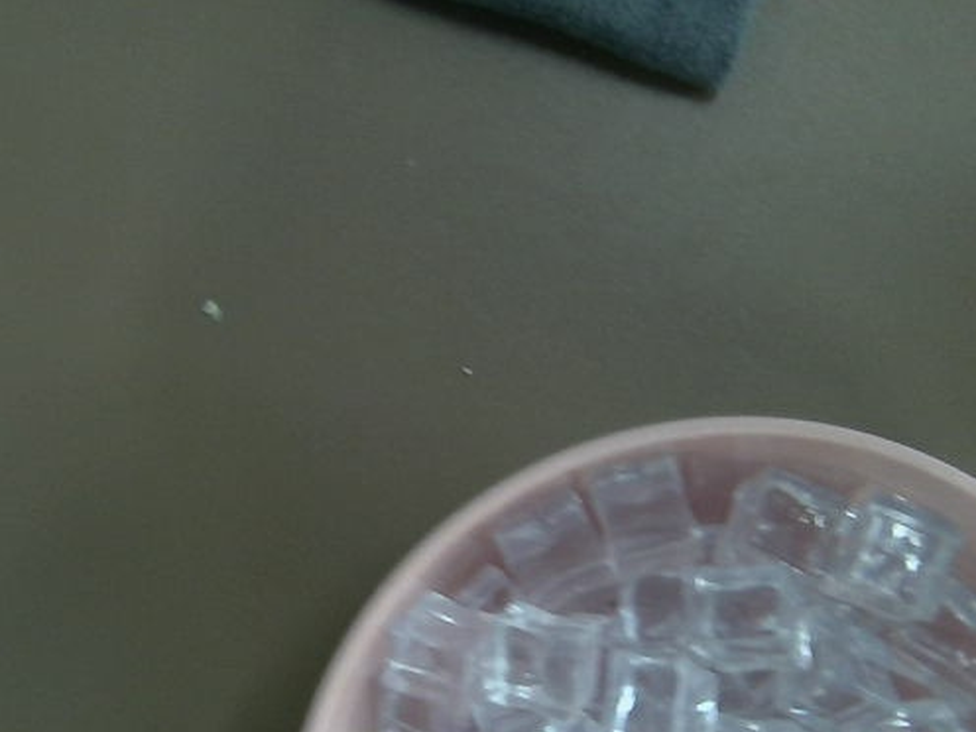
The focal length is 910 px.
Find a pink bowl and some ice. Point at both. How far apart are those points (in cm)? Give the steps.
Pink bowl: at (725, 449), depth ≈ 21.1 cm
Ice: at (896, 551), depth ≈ 21.1 cm
Gap across the image ≈ 4.7 cm
Depth gap = 21.1 − 21.1 = 0.0 cm
Distance = √(gap across the image² + depth gap²) = √(4.7² + 0.0²) = 4.7 cm
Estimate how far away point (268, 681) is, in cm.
29.3
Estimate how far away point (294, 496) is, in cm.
29.2
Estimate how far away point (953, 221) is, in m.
0.29
